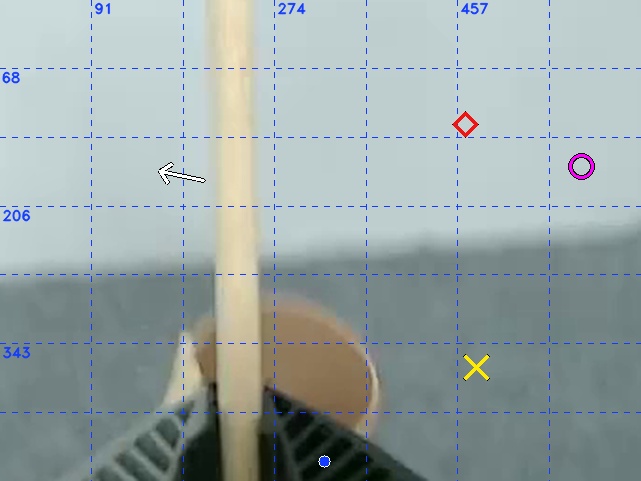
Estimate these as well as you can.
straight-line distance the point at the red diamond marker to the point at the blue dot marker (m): 0.541
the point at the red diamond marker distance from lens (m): 0.627
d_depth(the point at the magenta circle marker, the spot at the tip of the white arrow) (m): 0.123
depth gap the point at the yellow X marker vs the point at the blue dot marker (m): 0.454
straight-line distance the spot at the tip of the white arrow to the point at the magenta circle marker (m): 0.341
